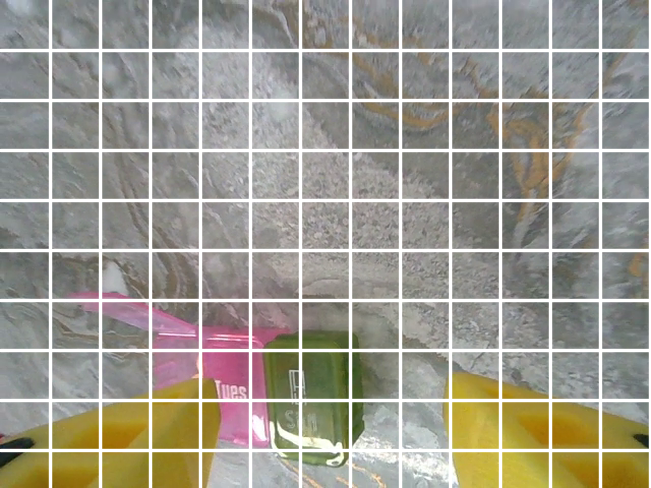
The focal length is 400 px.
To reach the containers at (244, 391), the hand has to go left.
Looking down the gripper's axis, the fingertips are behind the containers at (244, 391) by four centimetres.
